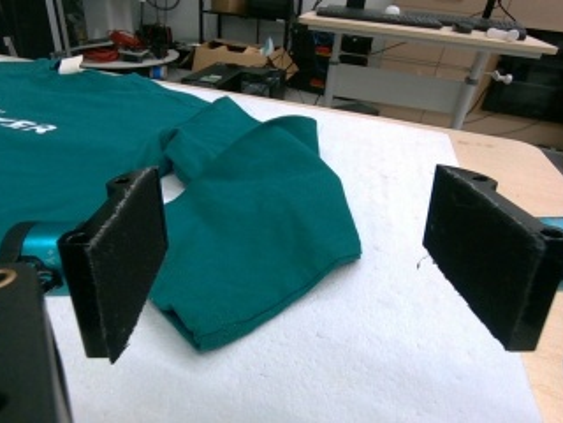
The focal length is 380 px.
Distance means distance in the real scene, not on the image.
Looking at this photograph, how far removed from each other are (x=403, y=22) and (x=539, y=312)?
1511 millimetres

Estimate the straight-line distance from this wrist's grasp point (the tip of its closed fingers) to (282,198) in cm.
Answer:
11.4

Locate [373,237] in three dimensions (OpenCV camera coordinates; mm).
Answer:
(55, 15, 231)

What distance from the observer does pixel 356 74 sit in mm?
1715

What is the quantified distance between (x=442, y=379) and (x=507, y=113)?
2.352 metres

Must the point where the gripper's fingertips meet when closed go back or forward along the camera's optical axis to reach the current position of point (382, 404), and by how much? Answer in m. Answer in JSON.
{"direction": "forward", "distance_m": 0.028}

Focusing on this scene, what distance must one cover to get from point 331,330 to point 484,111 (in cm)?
232.6

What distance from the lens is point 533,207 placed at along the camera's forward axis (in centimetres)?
31.1

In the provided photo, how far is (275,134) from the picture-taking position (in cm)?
26.8

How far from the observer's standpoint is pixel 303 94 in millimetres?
2366

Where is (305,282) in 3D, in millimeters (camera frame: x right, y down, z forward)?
(11, 34, 183)

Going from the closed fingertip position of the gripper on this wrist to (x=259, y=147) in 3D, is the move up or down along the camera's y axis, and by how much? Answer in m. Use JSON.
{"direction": "up", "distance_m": 0.051}

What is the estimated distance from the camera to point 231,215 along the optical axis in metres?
0.219

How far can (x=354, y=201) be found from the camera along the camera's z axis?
0.264 m

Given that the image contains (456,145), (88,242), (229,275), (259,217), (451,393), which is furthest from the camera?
(456,145)

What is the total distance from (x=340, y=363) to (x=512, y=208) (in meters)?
0.096

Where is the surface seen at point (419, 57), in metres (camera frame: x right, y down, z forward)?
(0.710, -0.795, 1.996)

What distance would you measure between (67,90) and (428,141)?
37.0 cm

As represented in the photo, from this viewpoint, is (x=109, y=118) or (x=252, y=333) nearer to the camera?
(x=252, y=333)

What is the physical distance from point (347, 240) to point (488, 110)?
228.4cm

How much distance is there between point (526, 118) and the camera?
2.104 metres

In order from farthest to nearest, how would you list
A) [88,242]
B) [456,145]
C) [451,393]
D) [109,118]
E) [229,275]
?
[456,145] > [109,118] > [229,275] > [451,393] > [88,242]

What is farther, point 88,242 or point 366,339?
point 366,339

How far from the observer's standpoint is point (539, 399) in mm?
152

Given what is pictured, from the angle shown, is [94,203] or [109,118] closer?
[94,203]

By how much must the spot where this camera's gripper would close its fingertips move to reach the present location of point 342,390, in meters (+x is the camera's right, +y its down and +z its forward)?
(0.019, 0.060, 0.031)

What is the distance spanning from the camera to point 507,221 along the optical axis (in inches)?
3.20
